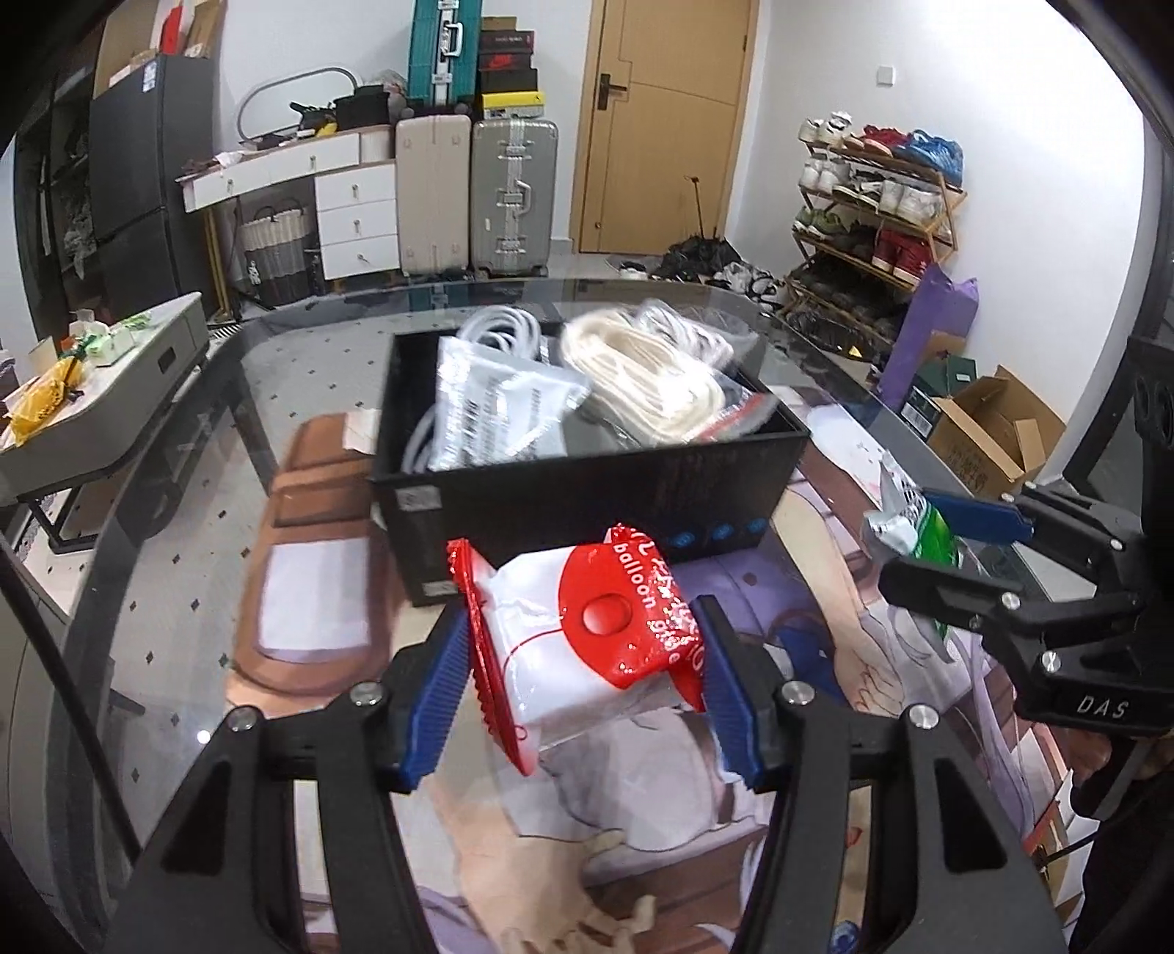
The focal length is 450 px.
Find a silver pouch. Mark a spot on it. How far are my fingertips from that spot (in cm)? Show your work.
Where the fingertips would meet: pixel (583, 605), depth: about 13.1 cm
Silver pouch: pixel (500, 404), depth: about 18.9 cm
Ahead = object depth - fingertip depth = 18.9 - 13.1 = 5.8 cm
Right of the fingertips: about -3.6 cm
Down from the fingertips: about -7.0 cm
Distance = sqrt(ahead^2 + right^2 + down^2) = sqrt(5.8^2 + (-3.6)^2 + (-7.0)^2) = 9.8 cm
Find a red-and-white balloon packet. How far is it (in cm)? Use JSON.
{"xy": [588, 639], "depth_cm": 10.1}
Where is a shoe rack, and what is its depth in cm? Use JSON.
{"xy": [874, 213], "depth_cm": 111.6}
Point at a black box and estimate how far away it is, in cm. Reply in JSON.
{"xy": [588, 492], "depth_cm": 16.3}
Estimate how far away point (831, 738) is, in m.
0.060
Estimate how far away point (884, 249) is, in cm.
114.5
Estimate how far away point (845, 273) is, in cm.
147.6
